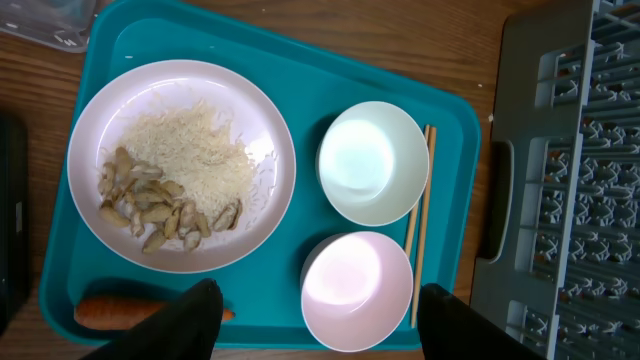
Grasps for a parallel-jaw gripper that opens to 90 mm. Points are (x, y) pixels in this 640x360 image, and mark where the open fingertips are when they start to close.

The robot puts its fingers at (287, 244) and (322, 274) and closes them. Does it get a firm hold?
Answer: Yes

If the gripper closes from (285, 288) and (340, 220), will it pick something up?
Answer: No

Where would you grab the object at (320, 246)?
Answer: [[301, 242], [321, 261]]

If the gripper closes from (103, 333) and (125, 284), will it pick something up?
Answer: Yes

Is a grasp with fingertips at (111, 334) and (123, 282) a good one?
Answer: Yes

